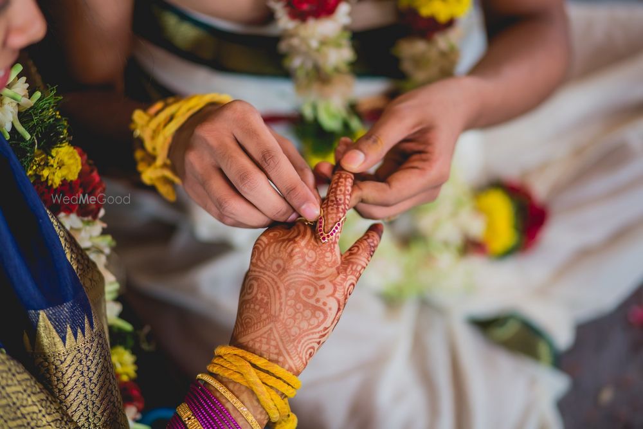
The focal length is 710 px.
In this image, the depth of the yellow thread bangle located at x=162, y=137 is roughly 70.1 centimeters.
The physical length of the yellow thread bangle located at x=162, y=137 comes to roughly 9.5 centimeters.
